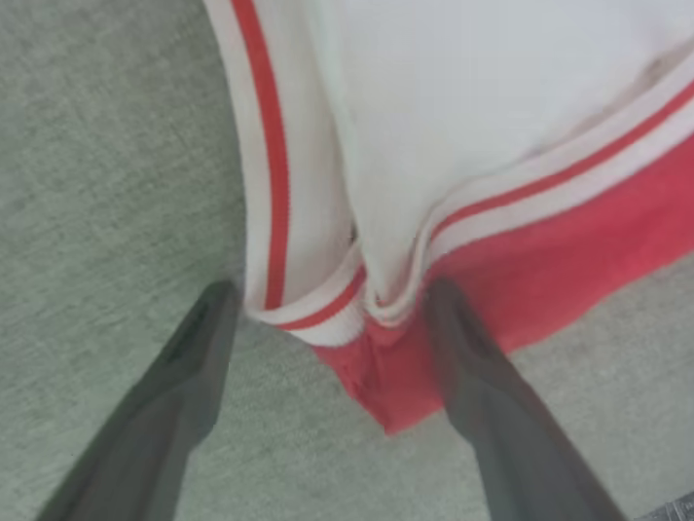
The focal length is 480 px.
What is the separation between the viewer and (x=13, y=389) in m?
0.104

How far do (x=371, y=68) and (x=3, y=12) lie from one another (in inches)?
2.56

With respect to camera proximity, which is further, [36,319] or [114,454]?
[36,319]

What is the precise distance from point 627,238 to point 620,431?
0.066 m

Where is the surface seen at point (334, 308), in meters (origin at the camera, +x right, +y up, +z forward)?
(-0.003, -0.010, 0.100)

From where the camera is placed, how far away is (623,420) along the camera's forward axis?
13.6 centimetres

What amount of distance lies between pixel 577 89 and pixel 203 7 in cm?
7.2

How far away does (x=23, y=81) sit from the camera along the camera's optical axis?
84 millimetres

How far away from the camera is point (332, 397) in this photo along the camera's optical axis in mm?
116

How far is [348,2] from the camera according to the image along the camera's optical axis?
8.2 centimetres

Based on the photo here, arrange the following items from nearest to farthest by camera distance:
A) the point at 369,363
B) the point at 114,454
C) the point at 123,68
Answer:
1. the point at 114,454
2. the point at 123,68
3. the point at 369,363

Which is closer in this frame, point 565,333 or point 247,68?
point 247,68

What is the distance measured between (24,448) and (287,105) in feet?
0.330

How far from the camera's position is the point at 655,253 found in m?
0.111

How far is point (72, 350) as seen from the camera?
0.103 metres

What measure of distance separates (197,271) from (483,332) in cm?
5.9

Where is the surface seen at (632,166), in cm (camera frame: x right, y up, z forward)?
(5.9, 2.0, 9.7)

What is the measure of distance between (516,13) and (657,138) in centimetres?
3.9

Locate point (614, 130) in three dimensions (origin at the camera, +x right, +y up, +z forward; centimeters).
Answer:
(5.5, 2.7, 9.5)

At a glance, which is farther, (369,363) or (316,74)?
(369,363)

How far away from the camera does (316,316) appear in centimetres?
10.0

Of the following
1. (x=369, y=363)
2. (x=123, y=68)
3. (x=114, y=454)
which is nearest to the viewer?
(x=114, y=454)

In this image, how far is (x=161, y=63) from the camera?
0.281ft
